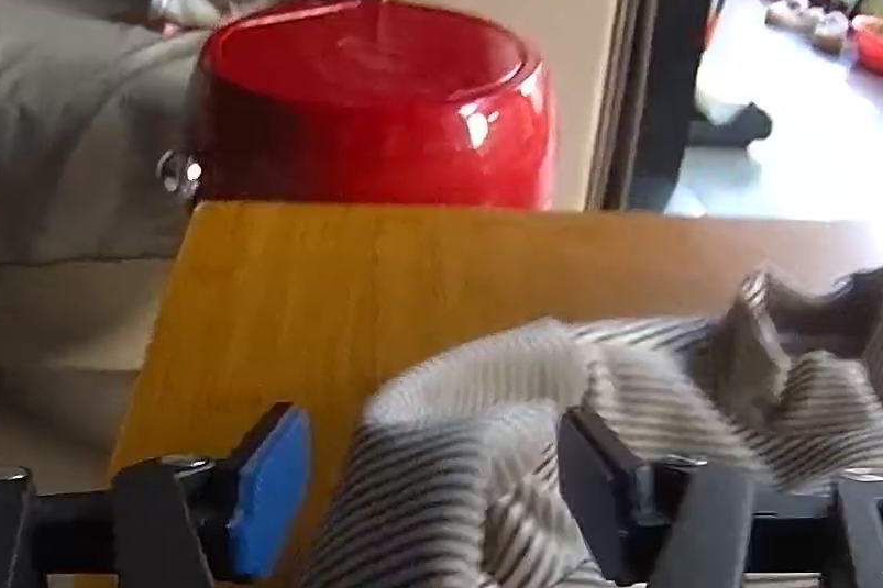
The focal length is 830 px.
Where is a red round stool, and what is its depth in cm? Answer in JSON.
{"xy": [343, 101], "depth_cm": 44.9}
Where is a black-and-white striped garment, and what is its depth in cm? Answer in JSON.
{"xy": [453, 537], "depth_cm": 15.7}
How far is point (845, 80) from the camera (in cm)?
228.5
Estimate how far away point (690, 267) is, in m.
0.38
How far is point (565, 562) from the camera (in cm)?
19.1
